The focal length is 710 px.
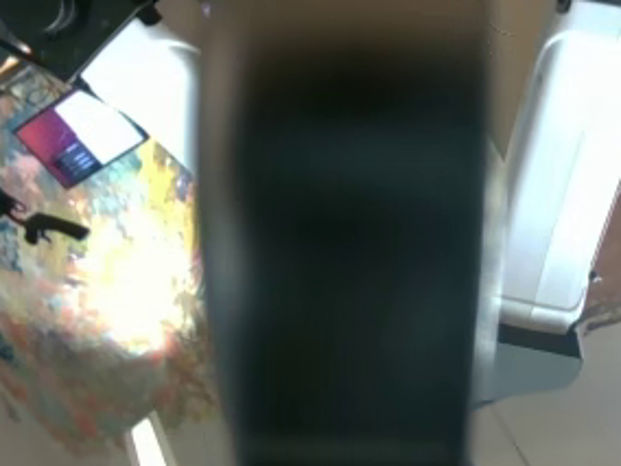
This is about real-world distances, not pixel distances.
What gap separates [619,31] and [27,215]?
1.415 metres

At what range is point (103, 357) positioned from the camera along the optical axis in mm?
3390

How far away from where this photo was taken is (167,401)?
3.439 meters

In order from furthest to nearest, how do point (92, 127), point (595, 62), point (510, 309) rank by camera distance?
point (92, 127)
point (510, 309)
point (595, 62)

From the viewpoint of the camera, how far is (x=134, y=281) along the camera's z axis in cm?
313.9

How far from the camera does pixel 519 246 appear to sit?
0.360 meters

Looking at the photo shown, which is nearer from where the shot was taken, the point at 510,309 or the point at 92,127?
the point at 510,309

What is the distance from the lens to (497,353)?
14.78 inches

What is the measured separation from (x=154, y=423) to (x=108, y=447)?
84.6 cm

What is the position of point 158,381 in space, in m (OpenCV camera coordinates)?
(-0.684, 0.673, 3.389)

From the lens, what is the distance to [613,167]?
32.6cm

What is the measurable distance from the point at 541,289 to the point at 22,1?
291 mm

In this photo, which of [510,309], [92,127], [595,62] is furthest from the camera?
[92,127]

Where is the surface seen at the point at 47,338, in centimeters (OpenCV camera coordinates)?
(-119.2, 47.1, 341.0)

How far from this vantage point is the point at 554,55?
0.305 metres

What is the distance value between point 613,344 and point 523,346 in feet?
9.032

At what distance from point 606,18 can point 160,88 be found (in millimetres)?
210

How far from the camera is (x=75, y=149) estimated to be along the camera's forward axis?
2.823m

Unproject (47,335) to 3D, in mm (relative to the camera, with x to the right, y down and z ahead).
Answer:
(-1190, 460, 3401)

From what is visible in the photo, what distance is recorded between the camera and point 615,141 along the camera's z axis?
0.319 meters

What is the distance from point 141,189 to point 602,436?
81.03 inches

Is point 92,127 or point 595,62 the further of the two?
point 92,127
